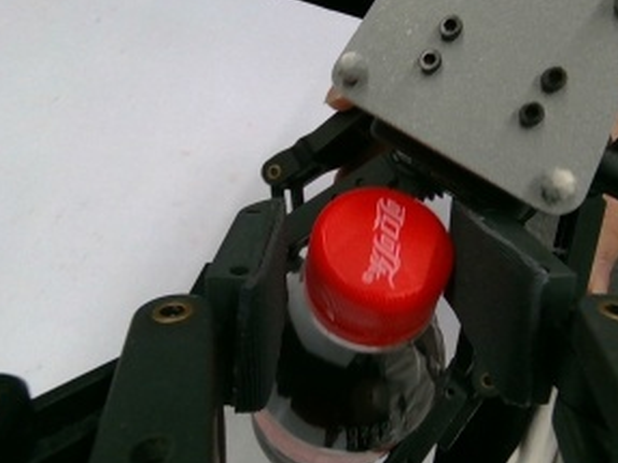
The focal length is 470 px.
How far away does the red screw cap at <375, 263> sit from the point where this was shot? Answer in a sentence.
The estimated depth of the red screw cap at <375, 263> from the camera is 9.1 centimeters.

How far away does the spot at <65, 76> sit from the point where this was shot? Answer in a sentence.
The estimated depth of the spot at <65, 76> from the camera is 39.3 centimeters.

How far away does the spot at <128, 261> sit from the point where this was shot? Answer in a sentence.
The estimated depth of the spot at <128, 261> from the camera is 30.6 centimeters.

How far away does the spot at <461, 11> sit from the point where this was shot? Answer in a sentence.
The estimated depth of the spot at <461, 11> from the camera is 9.7 centimeters.

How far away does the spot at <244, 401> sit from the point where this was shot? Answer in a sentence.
The estimated depth of the spot at <244, 401> from the camera is 8.2 centimeters.

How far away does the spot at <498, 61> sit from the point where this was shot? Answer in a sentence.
The estimated depth of the spot at <498, 61> from the camera is 9.6 centimeters.

